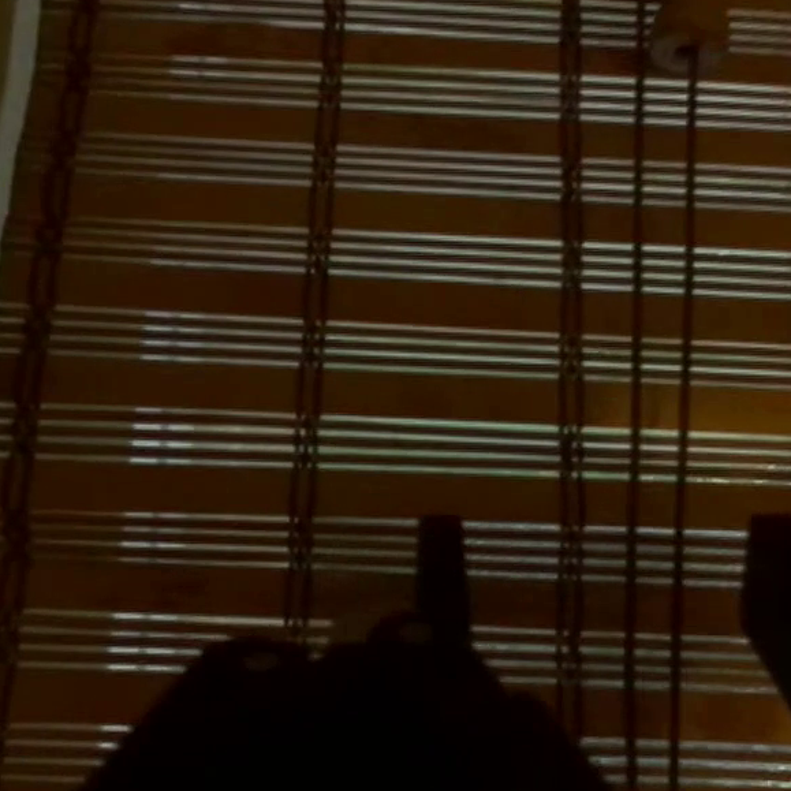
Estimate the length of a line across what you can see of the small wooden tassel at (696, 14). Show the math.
Physical size ≈ 1.5 cm
Opposite edges: (658, 7), (728, 21)
Size in the image = √((728 − 658)² + (21 − 7)²) = 71 px
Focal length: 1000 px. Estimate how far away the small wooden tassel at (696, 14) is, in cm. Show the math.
Depth = focal length × physical size ÷ size in the image = 1000 × 1.5 ÷ 71 = 21.1 cm
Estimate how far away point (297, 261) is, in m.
0.195
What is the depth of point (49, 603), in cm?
17.9
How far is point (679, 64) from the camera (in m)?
0.209
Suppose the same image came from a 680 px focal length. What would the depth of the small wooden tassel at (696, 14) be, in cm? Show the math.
Depth = focal length × physical size ÷ size in the image = 680 × 1.5 ÷ 71 = 14.4 cm
